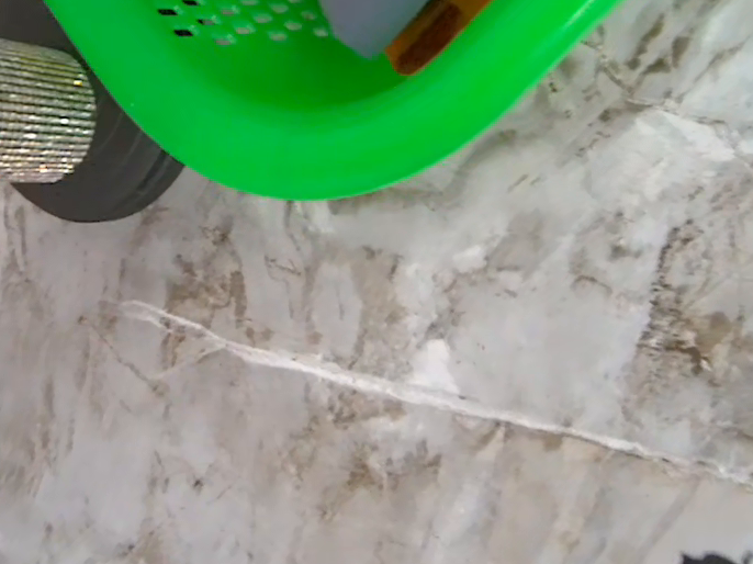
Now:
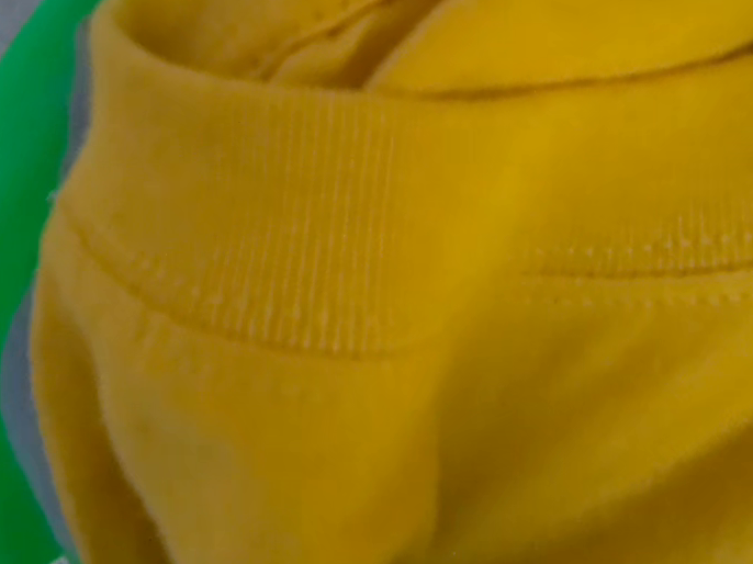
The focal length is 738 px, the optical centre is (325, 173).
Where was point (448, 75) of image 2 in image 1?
out of view
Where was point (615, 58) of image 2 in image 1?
out of view
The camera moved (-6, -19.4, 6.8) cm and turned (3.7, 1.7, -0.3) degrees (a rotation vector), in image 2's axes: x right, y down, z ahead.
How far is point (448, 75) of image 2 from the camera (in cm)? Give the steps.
In image 1: out of view, so can't triangulate
Depth by eye ≈ 6.9 cm
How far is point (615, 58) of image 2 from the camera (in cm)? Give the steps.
In image 1: out of view, so can't triangulate
Depth by eye ≈ 7.2 cm
